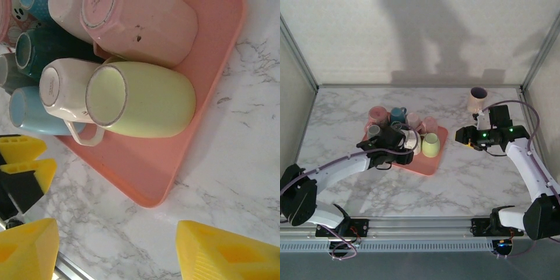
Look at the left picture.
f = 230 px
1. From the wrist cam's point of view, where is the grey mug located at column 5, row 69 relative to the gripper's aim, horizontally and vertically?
18.1 centimeters left, 2.5 centimeters up
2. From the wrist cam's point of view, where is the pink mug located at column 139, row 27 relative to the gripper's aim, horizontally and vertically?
1.9 centimeters right, 8.0 centimeters up
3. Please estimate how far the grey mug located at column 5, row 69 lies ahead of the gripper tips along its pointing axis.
roughly 31.0 centimeters
